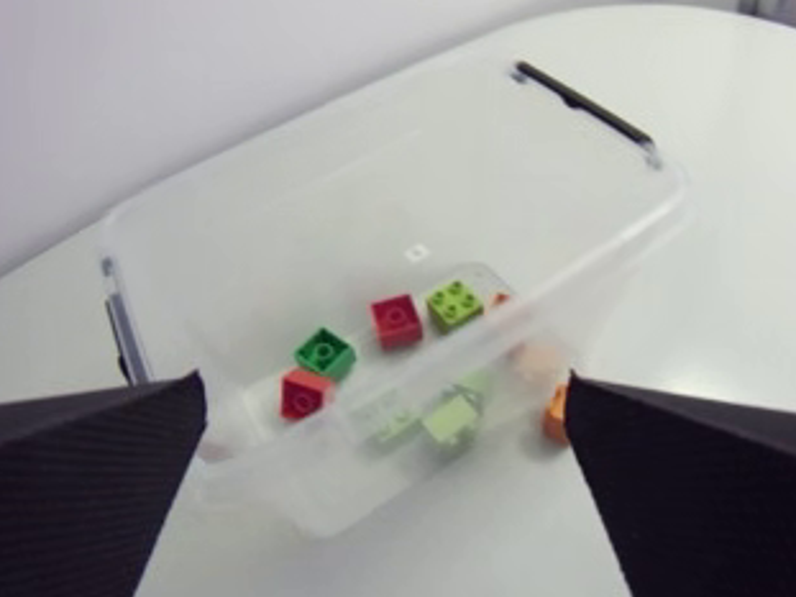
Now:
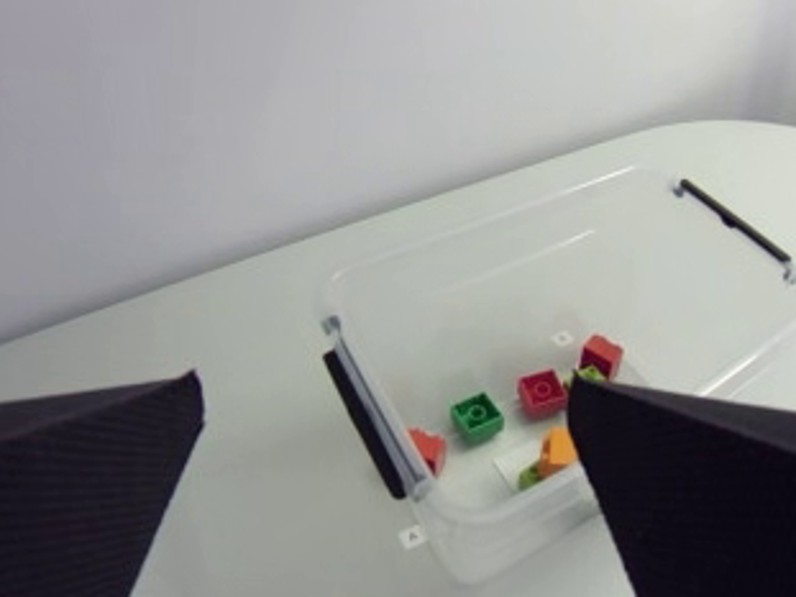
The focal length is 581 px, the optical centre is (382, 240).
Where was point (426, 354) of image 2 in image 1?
[244, 294]
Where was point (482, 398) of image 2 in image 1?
[324, 334]
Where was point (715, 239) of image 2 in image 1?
[561, 126]
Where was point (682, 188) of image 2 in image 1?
[520, 72]
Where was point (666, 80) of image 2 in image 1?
out of view
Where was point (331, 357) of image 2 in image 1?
[112, 302]
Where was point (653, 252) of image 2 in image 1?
[496, 146]
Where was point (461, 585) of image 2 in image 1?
[324, 542]
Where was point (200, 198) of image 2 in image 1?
[39, 167]
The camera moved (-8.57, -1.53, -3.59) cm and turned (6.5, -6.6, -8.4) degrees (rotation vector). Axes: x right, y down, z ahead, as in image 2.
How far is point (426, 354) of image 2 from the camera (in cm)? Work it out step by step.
In image 1: (244, 294)
Lens distortion: small
With the camera's turn undone = (244, 294) rotated by (-6.5, 6.6, 8.4) degrees = (300, 344)
Shift in x = 300 − 426 = -126 px
Pixels from centre = 300 − 382 = -82 px
Depth = (focal length × move right − pixels from centre × move ahead) / shift = (581 × (-8.57) − (-82) × (-3.59)) / (-126) = (-4979.17 − 294.38) / (-126) = -5273.55 / (-126) = 41.9 cm
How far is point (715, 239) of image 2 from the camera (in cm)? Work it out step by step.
In image 1: (561, 126)
Lens distortion: too large to triangulate
Estimated depth ≈ 36.6 cm
